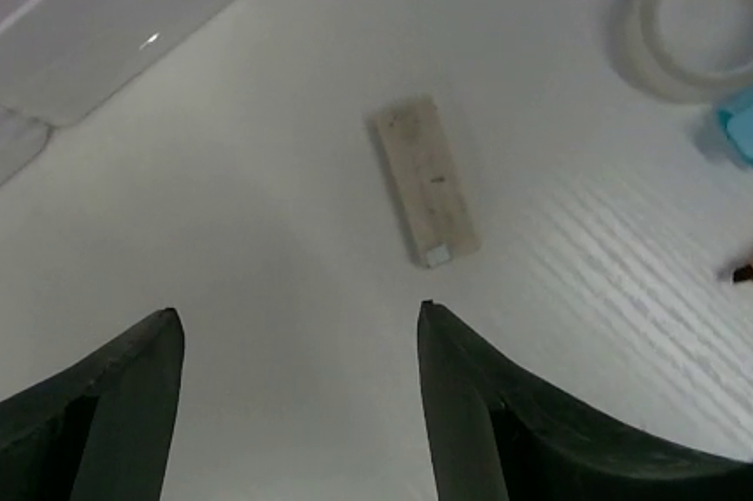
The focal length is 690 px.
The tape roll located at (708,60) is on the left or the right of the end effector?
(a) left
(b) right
(b) right
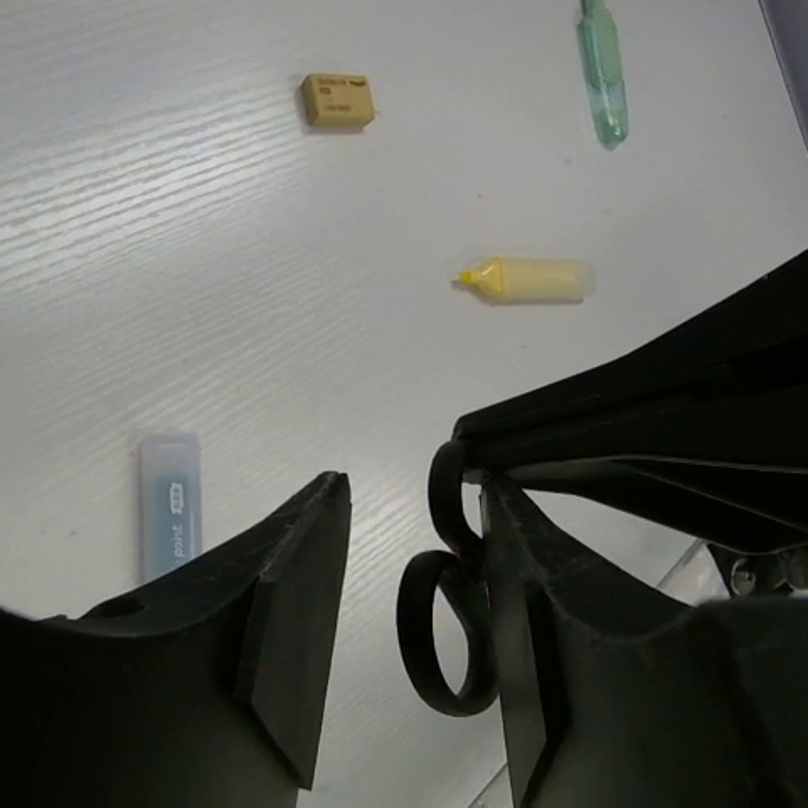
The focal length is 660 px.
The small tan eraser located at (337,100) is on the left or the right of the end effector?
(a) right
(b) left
(b) left
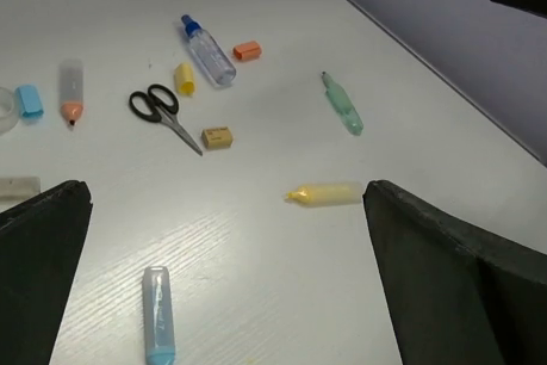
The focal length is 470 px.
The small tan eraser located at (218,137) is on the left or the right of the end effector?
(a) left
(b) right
(a) left
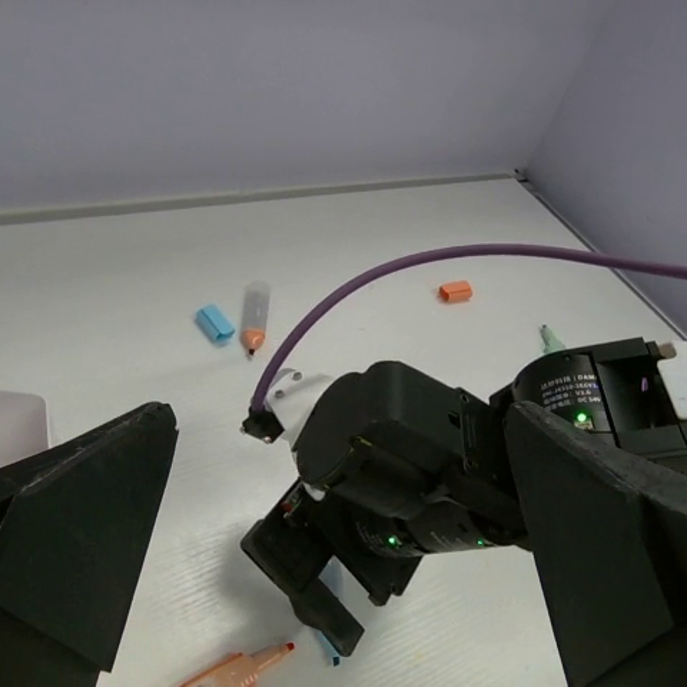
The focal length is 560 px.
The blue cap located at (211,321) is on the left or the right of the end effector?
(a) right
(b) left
(b) left
